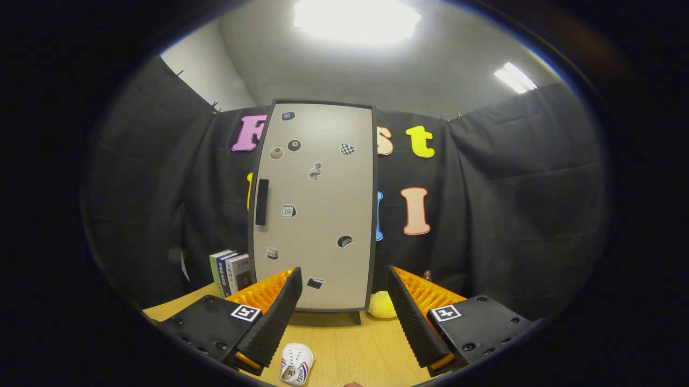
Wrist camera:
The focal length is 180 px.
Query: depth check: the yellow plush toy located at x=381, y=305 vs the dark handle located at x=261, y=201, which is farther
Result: The yellow plush toy.
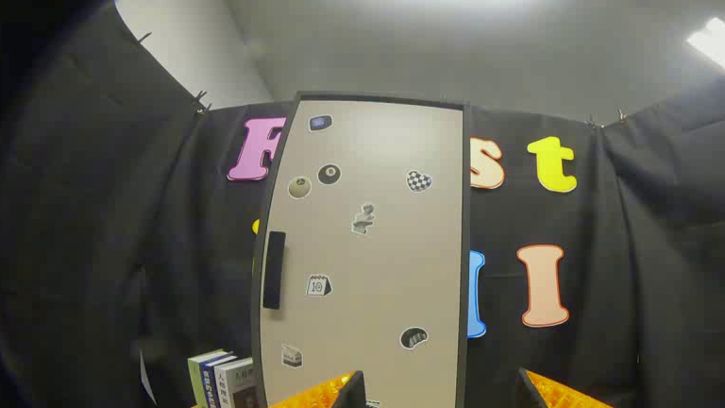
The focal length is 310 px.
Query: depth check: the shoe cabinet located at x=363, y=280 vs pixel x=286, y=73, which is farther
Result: Pixel x=286, y=73.
